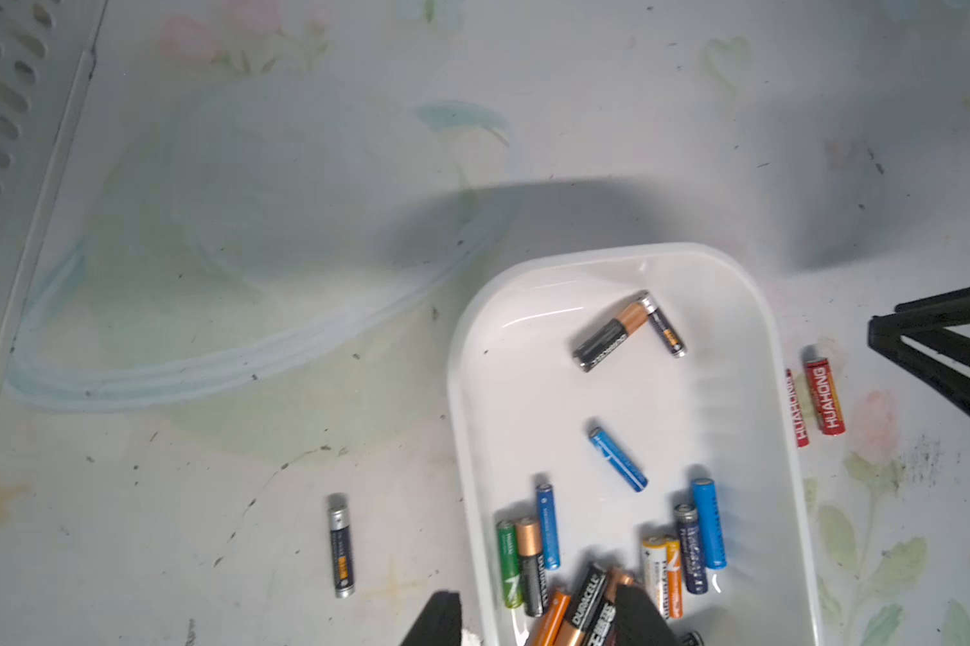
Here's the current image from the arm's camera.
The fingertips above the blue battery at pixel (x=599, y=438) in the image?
no

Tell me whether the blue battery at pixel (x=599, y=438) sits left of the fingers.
no

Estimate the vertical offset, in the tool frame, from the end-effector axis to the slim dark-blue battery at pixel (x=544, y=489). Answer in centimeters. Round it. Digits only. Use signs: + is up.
-9

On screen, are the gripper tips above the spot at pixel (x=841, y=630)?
yes

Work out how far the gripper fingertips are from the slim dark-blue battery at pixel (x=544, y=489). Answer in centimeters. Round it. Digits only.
15

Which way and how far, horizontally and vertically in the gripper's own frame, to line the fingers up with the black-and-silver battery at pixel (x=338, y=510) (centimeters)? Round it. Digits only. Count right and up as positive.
[-10, -8]

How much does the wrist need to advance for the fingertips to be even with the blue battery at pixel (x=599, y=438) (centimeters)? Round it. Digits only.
14

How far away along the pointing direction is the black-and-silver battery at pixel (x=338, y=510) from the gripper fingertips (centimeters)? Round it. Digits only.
10

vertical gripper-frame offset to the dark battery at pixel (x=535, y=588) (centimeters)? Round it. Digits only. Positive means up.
-13

